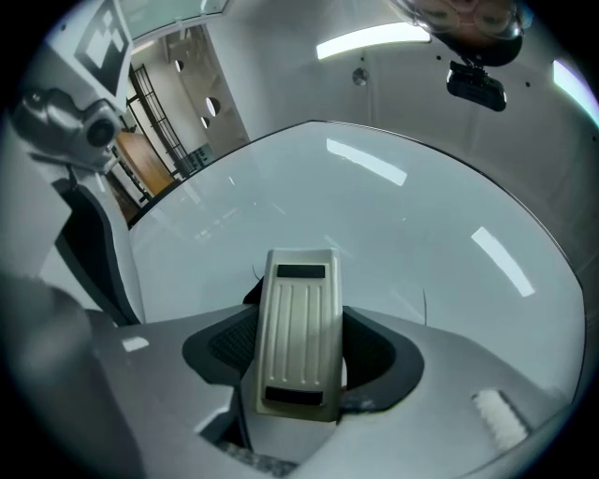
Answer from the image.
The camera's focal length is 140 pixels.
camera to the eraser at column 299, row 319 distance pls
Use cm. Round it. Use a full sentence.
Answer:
The distance from the camera to the eraser at column 299, row 319 is 8 cm.
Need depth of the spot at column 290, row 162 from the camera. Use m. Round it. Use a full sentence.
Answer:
The camera is separated from the spot at column 290, row 162 by 0.31 m.
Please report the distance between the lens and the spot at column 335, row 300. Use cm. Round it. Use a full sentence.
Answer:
The z-distance from the camera to the spot at column 335, row 300 is 8 cm.
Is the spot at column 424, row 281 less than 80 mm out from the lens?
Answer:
no
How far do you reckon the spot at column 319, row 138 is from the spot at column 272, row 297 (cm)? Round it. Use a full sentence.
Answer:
Measured in 3D, the distance from the spot at column 319, row 138 to the spot at column 272, row 297 is 47 cm.
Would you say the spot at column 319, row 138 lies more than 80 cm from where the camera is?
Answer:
no
